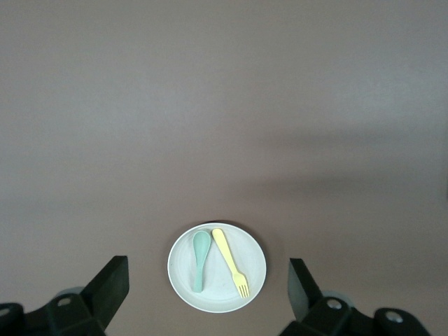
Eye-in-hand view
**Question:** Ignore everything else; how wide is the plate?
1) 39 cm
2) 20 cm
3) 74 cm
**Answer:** 2

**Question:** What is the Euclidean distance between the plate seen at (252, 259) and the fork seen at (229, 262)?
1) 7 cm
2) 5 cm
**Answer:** 2

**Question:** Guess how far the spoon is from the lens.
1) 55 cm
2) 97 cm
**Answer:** 1

